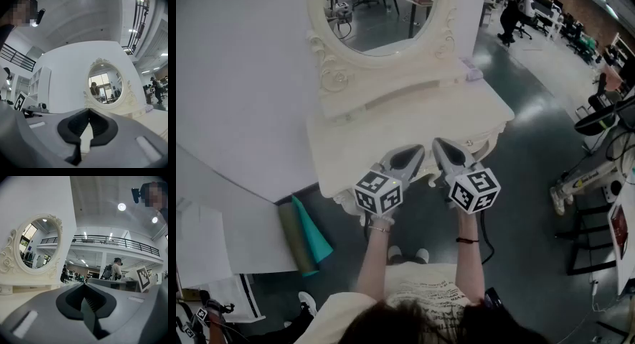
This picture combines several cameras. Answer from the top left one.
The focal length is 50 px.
Between the spot at (117,75) and the spot at (46,98), the greater distance from the camera belongs to the spot at (46,98).
For the spot at (57,107) versus the spot at (108,68), the deeper object is the spot at (57,107).
Straight-line distance, the spot at (65,50) to the spot at (71,103): 135.9 centimeters.
A straight line from the spot at (57,107) to the spot at (50,52) would be 207.8 centimeters long.
Relative to the camera, the spot at (50,52) sits at a depth of 164.5 centimeters.
Ranking the spot at (71,103) and the spot at (65,50) by depth, the farther comes out as the spot at (65,50).
Between the spot at (108,68) and the spot at (46,98), the distance is 136.2 centimeters.
